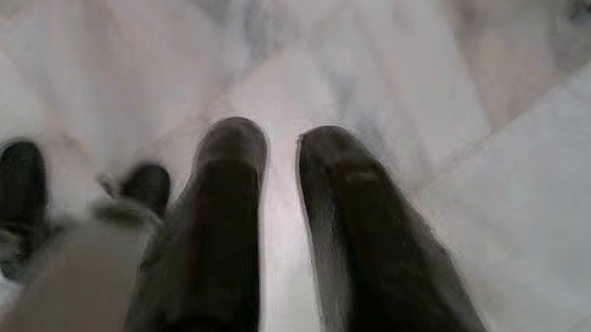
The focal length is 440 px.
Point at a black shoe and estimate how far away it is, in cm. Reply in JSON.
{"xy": [147, 185], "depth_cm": 60.3}
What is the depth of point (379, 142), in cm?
65.8
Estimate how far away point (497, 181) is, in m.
0.675
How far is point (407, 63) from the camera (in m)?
0.660
